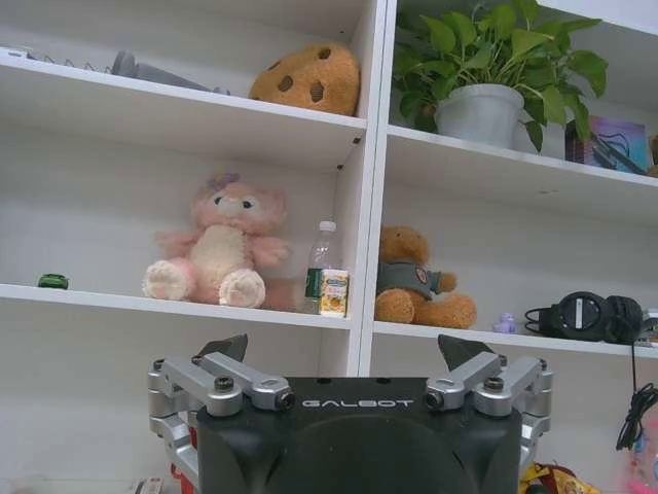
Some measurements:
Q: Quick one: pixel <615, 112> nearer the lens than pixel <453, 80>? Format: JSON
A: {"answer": false}
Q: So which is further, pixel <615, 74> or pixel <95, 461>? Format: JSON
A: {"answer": "pixel <615, 74>"}
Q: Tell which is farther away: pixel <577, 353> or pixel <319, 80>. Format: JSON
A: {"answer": "pixel <577, 353>"}
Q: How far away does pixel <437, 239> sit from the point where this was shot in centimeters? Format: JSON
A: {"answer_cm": 95.6}
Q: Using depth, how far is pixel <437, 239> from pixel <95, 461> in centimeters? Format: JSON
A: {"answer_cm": 84.3}
